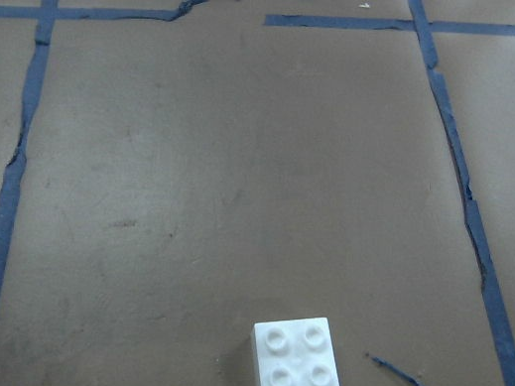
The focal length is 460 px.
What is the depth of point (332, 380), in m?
0.18
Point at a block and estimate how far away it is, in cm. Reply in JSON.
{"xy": [295, 364], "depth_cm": 18.7}
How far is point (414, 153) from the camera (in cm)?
26.2
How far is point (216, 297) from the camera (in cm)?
21.7
